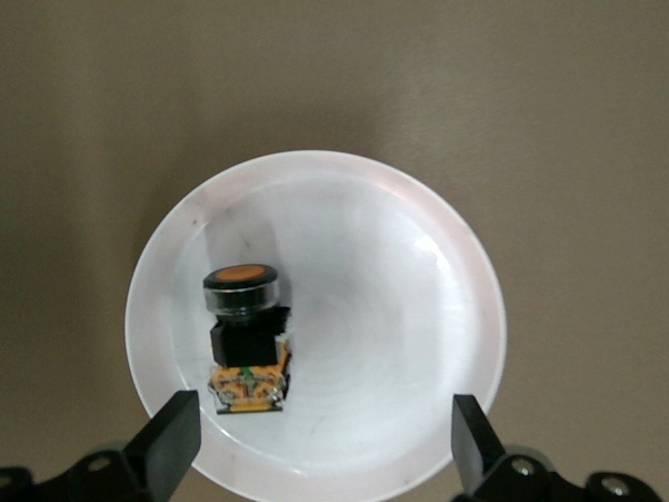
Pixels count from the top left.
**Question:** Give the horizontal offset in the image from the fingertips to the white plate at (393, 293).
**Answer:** right by 29 mm

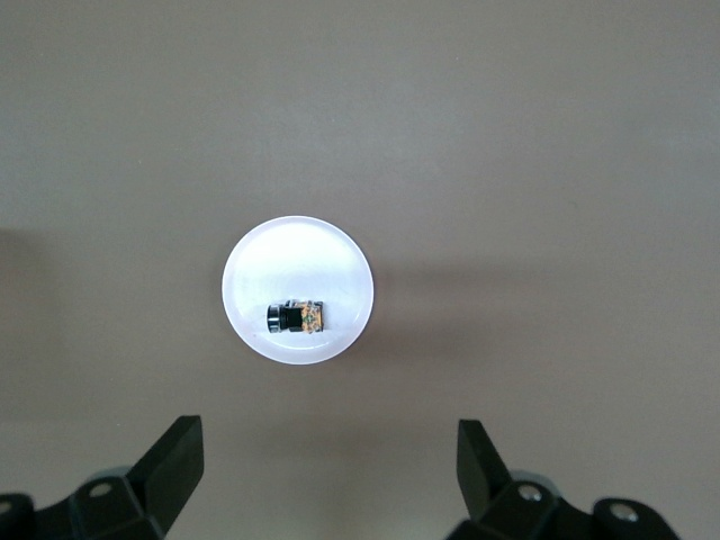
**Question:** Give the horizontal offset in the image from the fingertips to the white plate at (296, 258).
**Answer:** left by 67 mm

